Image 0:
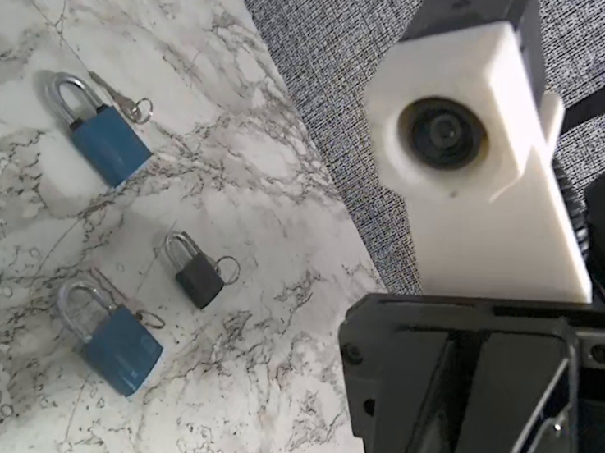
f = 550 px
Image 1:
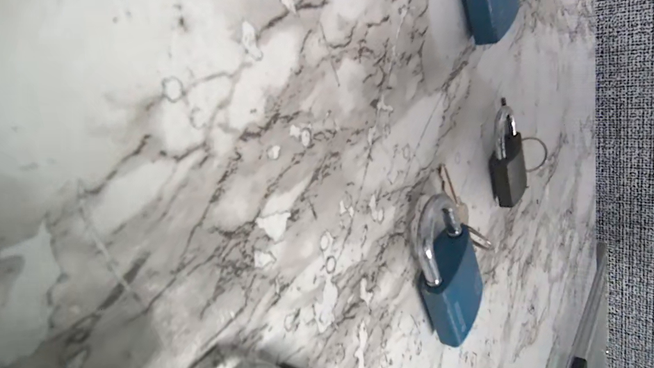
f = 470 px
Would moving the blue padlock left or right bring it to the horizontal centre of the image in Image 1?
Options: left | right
left
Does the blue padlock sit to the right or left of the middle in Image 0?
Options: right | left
left
